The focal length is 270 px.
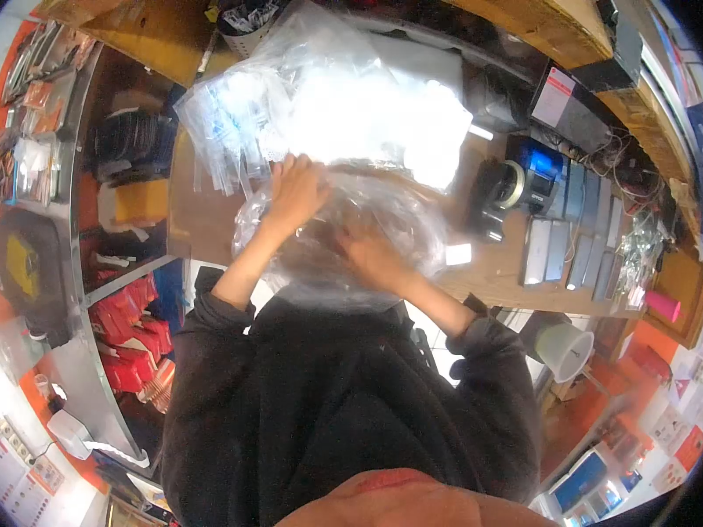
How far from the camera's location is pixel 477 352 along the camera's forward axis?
0.352 metres

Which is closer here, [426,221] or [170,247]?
[426,221]

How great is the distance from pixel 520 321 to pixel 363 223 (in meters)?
1.626

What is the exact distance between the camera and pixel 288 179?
0.382 m

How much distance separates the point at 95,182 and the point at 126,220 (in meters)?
0.386

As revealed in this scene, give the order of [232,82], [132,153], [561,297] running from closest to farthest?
[232,82]
[561,297]
[132,153]

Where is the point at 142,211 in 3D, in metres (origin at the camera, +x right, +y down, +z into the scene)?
(-0.983, -0.242, 0.978)

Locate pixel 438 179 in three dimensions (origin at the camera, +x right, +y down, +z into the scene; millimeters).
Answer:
(171, -161, 492)

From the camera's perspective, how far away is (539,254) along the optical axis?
560mm

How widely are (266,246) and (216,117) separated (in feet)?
0.927

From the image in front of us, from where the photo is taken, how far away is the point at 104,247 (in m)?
0.994

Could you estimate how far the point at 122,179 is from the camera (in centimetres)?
87.9

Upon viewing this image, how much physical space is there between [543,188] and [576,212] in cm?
24.3

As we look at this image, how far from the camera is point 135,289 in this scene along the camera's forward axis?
3.244 feet

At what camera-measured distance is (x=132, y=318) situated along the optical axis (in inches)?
38.65

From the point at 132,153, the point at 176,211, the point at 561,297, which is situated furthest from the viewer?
the point at 132,153

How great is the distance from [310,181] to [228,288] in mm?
195

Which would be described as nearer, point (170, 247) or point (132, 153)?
point (170, 247)

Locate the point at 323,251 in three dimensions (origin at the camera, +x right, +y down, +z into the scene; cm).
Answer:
(-4.9, -2.0, 47.3)

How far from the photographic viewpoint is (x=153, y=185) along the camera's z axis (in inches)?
37.31

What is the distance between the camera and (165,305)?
1.228m

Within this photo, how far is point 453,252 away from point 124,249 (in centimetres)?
148.4
